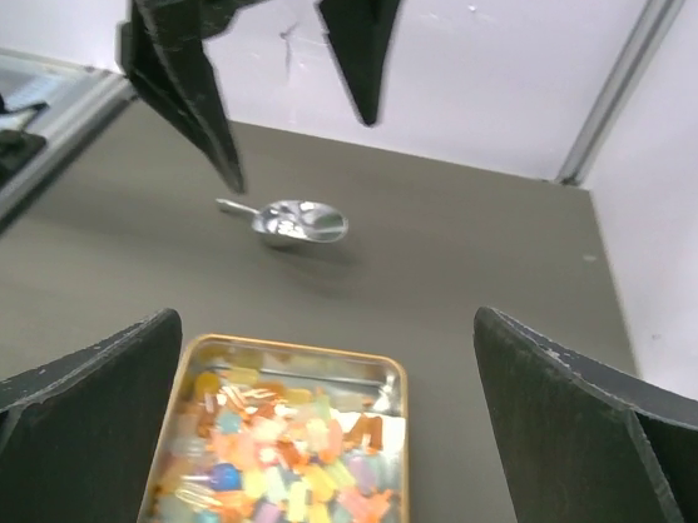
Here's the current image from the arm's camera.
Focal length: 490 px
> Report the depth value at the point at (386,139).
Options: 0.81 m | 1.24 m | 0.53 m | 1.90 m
0.81 m
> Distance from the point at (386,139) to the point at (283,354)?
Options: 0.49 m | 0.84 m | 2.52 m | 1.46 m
0.49 m
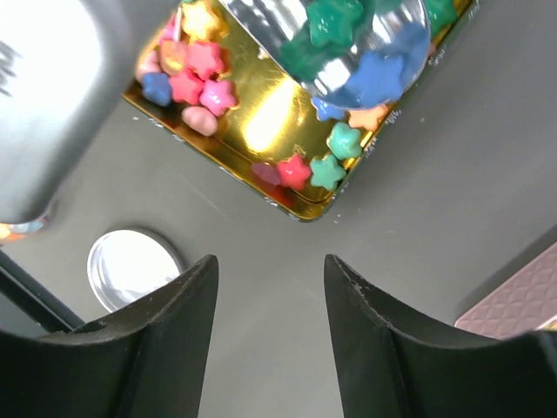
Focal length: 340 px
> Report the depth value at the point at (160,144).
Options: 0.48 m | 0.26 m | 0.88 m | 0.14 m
0.26 m
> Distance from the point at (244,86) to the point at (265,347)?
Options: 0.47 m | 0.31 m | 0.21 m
0.21 m
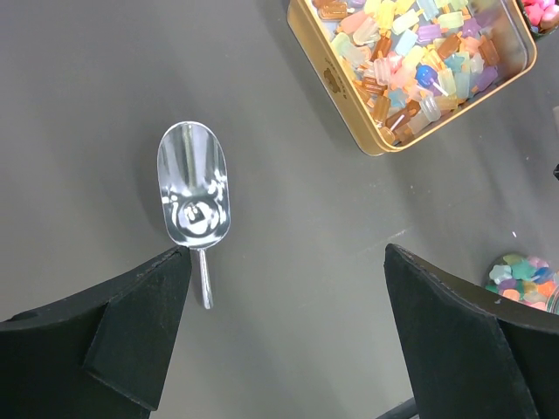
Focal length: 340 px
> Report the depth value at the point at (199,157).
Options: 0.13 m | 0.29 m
0.29 m
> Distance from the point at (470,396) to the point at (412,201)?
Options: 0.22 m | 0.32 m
0.32 m
